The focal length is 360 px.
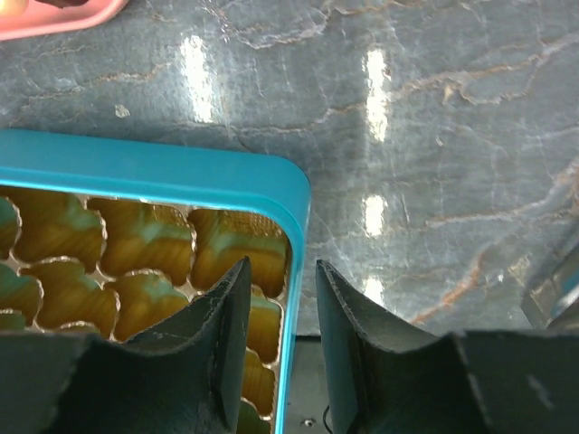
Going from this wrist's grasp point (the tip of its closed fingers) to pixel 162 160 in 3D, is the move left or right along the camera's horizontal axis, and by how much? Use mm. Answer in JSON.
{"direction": "left", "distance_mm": 55}

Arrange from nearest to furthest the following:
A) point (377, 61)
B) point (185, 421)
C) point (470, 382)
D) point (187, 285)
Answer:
point (470, 382)
point (185, 421)
point (377, 61)
point (187, 285)

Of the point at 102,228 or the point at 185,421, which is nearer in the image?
the point at 185,421

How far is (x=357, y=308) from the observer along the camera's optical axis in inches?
3.60

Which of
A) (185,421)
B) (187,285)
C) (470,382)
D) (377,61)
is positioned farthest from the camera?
(187,285)

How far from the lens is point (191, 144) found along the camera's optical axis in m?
0.18

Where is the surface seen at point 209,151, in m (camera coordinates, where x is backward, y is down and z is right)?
(-0.176, -0.033, -0.039)

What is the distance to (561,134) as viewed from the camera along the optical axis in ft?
0.53

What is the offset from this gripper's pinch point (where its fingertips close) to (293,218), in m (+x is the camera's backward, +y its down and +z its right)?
(0.016, -0.021, 0.004)

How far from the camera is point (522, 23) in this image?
0.14 m

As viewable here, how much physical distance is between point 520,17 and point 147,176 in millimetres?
164

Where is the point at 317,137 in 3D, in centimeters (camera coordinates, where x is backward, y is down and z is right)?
(-17.3, -3.9, 1.4)

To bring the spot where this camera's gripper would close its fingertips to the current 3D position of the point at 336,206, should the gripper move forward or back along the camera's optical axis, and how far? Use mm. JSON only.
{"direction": "forward", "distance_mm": 41}

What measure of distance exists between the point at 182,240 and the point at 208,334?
0.409ft

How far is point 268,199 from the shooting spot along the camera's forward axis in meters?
0.13

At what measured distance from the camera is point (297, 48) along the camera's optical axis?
0.16 m

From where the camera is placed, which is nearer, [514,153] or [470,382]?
[470,382]

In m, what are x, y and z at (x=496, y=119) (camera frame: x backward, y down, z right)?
(-0.161, -0.045, 0.096)

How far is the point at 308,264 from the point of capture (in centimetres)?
20.9

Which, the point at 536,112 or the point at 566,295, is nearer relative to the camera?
the point at 536,112

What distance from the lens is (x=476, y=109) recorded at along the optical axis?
0.524ft

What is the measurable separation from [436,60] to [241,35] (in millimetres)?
86

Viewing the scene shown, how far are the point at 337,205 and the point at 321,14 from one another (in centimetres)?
9.0

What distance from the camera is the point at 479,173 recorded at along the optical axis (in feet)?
0.57

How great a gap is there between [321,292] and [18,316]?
0.572 feet

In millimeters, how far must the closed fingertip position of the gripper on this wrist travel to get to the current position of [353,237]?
62
